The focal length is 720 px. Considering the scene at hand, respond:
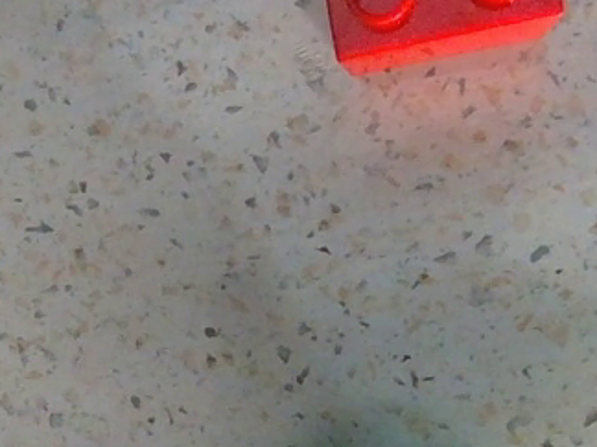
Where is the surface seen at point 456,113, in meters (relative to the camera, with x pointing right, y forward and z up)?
(0.026, 0.123, 0.018)

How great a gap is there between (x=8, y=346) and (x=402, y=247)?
0.262ft

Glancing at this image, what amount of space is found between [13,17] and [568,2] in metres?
0.096

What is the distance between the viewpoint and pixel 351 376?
0.130 m

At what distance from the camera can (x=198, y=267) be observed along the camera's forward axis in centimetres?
13.3

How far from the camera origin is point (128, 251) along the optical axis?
13.5 cm

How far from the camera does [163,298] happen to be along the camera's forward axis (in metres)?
0.135

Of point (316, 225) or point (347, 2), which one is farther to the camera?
point (316, 225)

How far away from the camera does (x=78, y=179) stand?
0.136m

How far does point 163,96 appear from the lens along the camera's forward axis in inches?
5.18

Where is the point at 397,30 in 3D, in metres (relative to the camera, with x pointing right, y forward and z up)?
(0.014, 0.103, 0.027)

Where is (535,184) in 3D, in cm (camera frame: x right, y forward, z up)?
(4.0, 12.1, 0.6)

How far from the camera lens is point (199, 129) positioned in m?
0.131

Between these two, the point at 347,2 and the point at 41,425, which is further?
the point at 41,425

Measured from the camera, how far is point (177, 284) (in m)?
0.134

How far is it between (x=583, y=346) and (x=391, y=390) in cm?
3.4

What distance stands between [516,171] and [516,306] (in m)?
0.023

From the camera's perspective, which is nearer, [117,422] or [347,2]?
[347,2]

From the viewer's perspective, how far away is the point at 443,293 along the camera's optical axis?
0.126 meters

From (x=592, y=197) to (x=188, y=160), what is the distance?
7.0cm
